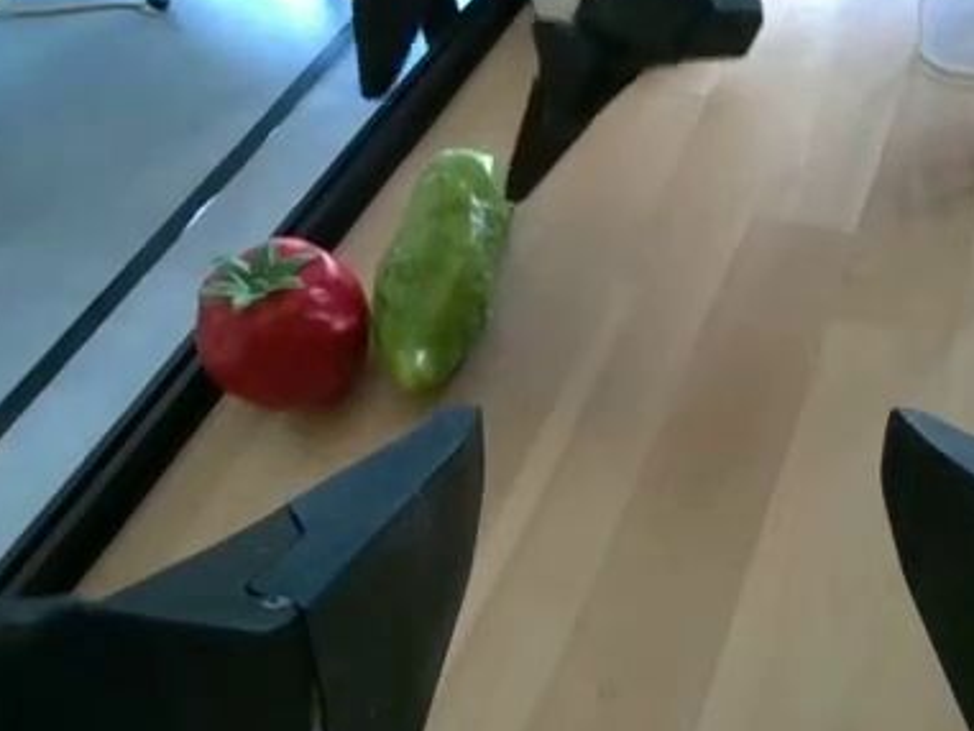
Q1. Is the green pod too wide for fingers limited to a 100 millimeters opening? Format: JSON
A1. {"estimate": false}

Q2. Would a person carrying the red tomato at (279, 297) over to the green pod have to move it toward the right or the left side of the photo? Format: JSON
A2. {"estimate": "right"}

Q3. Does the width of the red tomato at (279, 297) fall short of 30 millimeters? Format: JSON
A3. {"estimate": false}

